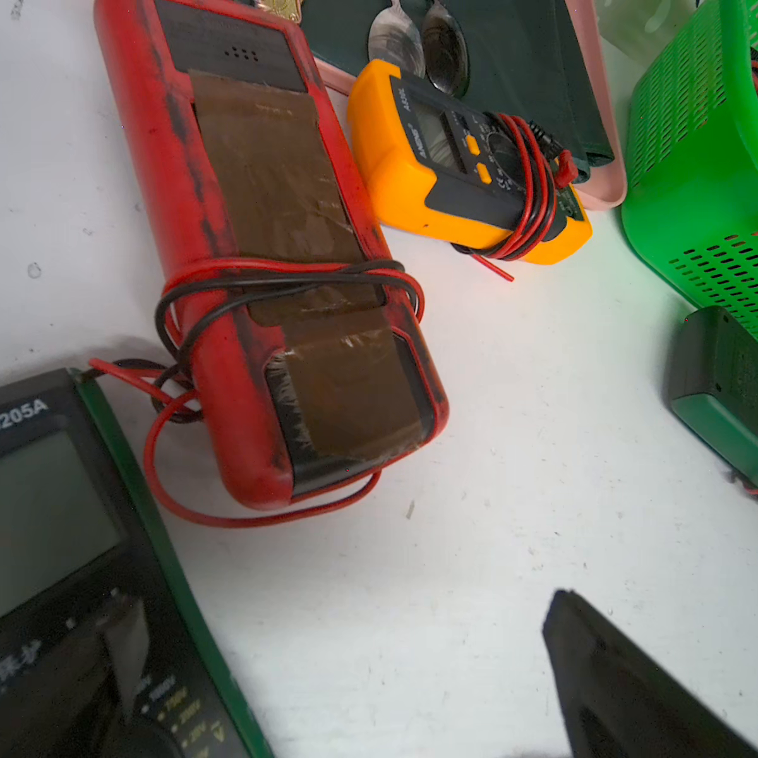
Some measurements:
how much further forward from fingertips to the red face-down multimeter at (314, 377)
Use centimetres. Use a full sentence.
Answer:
The fingertips would draw even with the red face-down multimeter at (314, 377) after a forward move of 5.7 cm.
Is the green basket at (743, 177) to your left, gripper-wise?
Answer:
No
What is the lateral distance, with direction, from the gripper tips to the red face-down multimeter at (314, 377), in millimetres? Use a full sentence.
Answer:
To line the gripper up with the red face-down multimeter at (314, 377), it needs to move 11 mm left.
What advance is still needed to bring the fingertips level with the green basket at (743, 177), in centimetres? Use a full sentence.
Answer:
The approach-axis offset between the TCP and the green basket at (743, 177) is 19.7 cm.
